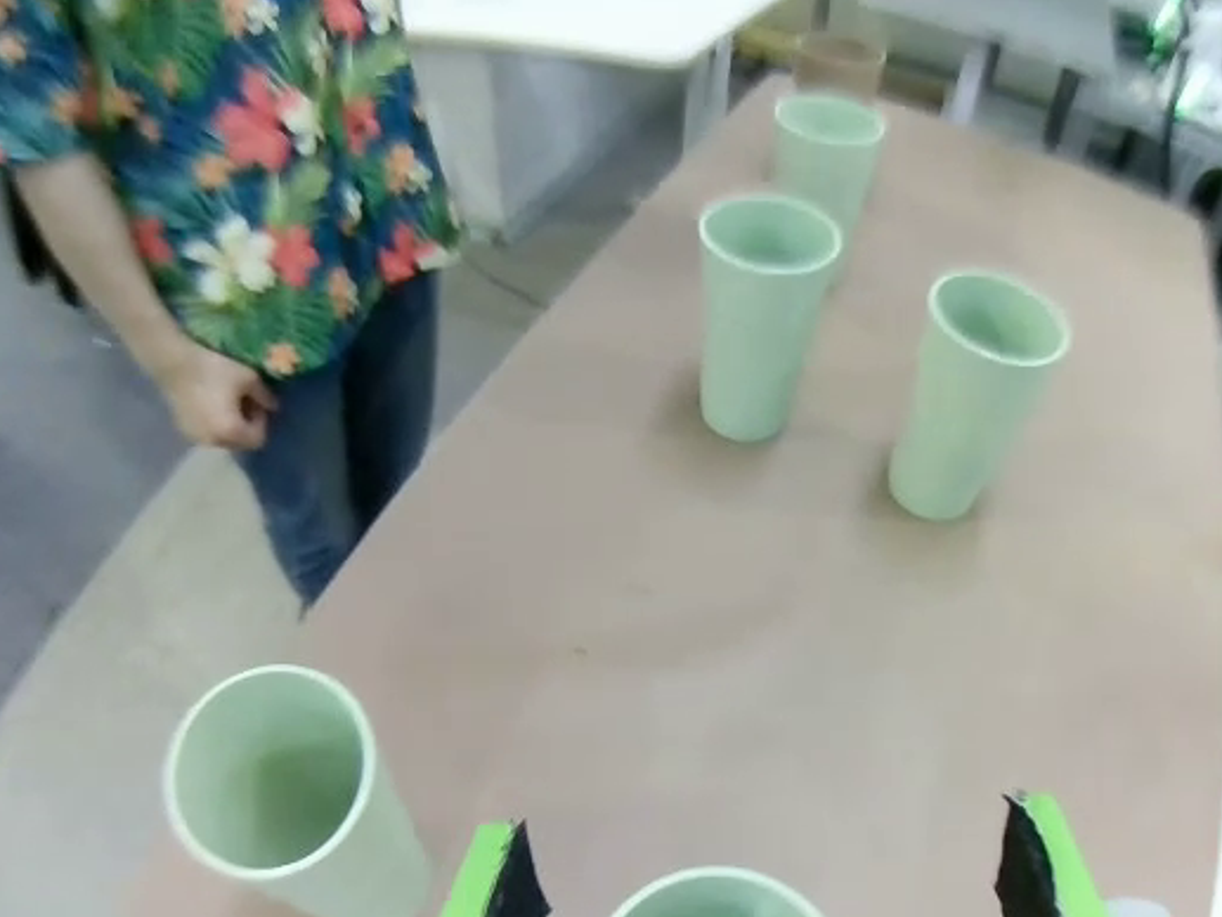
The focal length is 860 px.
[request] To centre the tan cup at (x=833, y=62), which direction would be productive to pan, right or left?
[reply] right
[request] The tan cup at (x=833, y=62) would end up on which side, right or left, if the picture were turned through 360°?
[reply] right
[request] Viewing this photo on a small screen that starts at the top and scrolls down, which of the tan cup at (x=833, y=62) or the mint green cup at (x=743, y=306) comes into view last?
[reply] the mint green cup
